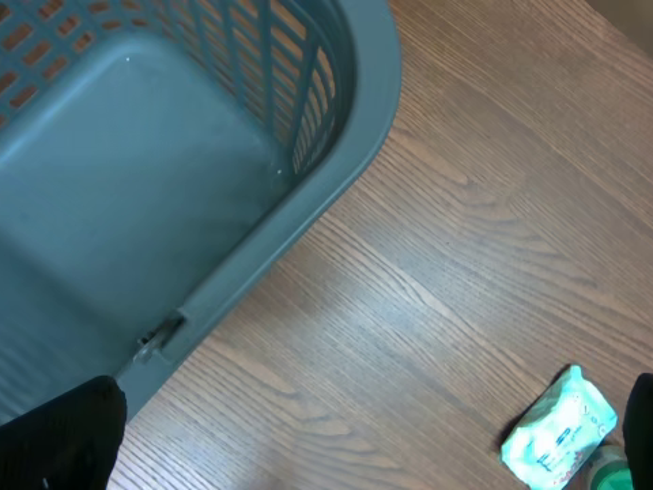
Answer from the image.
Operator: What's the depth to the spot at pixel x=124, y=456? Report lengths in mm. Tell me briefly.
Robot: About 439 mm.
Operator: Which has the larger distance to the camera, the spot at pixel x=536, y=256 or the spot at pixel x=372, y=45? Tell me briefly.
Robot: The spot at pixel x=536, y=256 is deeper.
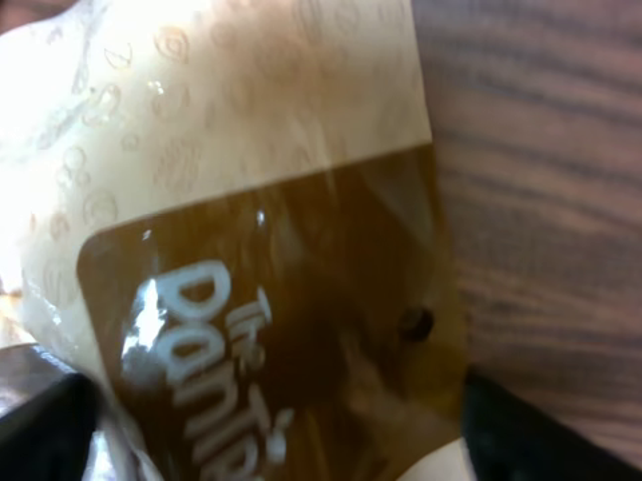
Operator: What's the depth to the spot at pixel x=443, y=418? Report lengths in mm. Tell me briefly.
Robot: About 98 mm.
